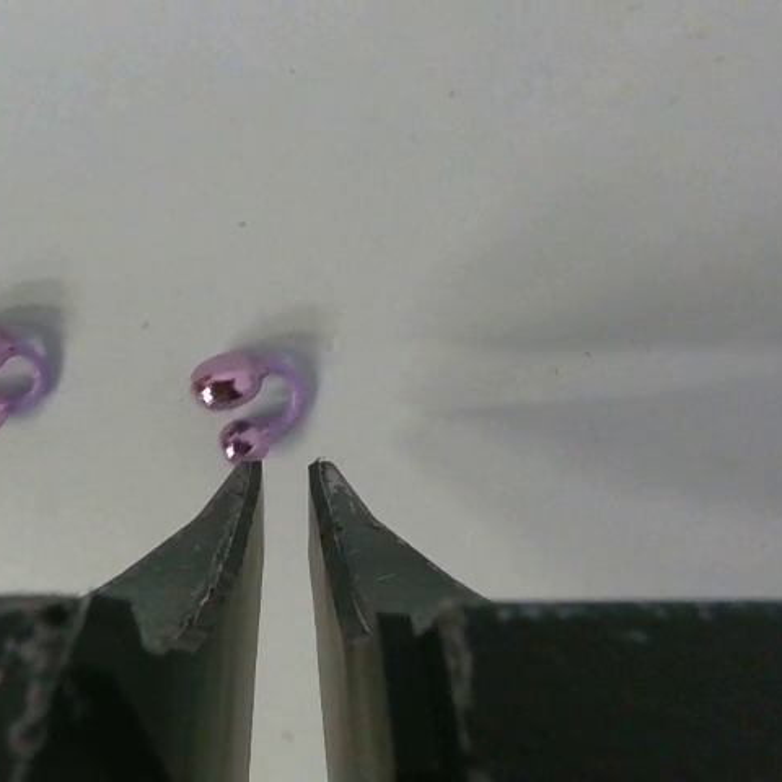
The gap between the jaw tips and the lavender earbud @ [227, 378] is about 0.03 meters.
